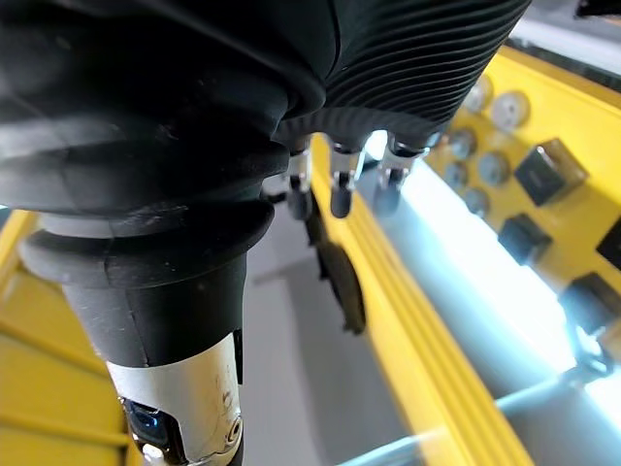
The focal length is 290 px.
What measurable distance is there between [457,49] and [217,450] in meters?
0.144

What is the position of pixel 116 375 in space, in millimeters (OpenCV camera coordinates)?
(-52, 36, 81)

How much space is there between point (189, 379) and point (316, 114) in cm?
9.3

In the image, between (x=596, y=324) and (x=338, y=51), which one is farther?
(x=596, y=324)

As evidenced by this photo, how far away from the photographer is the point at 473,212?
0.846 metres

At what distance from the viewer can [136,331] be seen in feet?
0.232

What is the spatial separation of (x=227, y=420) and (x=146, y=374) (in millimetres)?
37

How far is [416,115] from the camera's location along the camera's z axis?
0.354 feet

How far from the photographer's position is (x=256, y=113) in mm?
61

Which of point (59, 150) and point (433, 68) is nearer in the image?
point (59, 150)

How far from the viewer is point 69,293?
0.213ft

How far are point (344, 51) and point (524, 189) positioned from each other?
765mm

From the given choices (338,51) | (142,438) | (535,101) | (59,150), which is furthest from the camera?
(535,101)

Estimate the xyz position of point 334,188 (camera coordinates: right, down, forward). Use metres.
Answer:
(0.019, -0.034, 0.177)

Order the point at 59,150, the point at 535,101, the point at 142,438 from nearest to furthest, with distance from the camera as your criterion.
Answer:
the point at 59,150 → the point at 142,438 → the point at 535,101

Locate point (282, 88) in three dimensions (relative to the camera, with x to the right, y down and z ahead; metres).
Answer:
(-0.004, -0.033, 0.062)

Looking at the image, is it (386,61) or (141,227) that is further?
(386,61)

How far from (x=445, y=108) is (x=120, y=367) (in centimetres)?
13.3

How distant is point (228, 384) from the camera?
0.313 feet

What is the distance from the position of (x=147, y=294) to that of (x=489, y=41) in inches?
4.17

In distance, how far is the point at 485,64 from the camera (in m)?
0.088

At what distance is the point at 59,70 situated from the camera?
3.7cm

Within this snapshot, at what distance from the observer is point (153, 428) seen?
0.293 feet
